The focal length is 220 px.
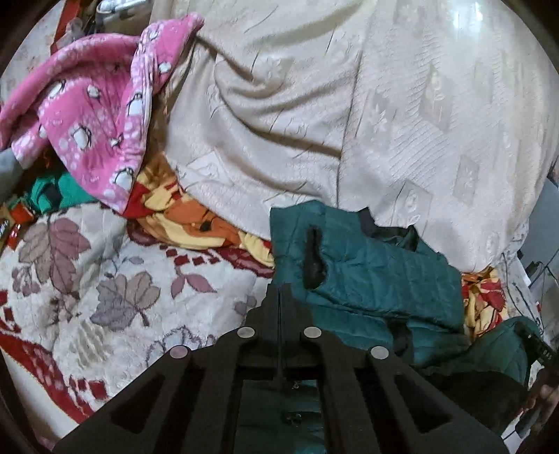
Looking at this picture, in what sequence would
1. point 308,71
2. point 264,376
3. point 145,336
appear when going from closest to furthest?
1. point 264,376
2. point 145,336
3. point 308,71

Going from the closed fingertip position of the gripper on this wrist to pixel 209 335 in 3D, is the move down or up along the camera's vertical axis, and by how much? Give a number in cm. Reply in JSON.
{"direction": "down", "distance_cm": 9.7}

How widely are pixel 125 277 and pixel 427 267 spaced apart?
0.580m

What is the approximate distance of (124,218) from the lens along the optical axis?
336 mm

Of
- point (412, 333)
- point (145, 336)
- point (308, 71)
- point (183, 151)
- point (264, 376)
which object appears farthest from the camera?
point (183, 151)

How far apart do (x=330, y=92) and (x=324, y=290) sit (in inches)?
16.06

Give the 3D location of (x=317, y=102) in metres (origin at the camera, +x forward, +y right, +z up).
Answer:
(0.400, 0.083, 0.286)

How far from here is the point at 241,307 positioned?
0.945 feet

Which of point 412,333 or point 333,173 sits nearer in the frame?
point 412,333

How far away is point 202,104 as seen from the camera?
0.414 metres

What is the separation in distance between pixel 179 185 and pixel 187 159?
0.095 meters

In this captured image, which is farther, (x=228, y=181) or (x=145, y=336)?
(x=228, y=181)

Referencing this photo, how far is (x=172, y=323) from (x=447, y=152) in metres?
0.693

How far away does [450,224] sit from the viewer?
0.437 meters

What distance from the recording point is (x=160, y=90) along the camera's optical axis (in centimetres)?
37.5

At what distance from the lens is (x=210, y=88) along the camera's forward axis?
38.6cm

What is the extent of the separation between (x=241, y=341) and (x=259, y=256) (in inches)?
12.44

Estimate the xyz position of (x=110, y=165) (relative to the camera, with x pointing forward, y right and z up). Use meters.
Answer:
(0.300, -0.322, 0.133)

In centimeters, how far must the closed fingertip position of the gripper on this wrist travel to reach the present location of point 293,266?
19.6

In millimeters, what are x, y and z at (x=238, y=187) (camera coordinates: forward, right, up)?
(427, -85, 96)

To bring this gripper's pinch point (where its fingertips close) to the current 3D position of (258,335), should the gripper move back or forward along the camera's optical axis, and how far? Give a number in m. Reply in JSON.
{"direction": "back", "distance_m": 0.056}

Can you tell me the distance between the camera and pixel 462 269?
0.436 m

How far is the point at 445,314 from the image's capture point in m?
0.302

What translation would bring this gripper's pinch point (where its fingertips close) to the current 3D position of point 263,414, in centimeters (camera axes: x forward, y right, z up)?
(3.6, -1.6, -15.3)

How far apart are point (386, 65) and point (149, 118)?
53.0 cm

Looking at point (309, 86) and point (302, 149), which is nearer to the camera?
point (309, 86)

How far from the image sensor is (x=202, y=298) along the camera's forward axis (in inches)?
11.77
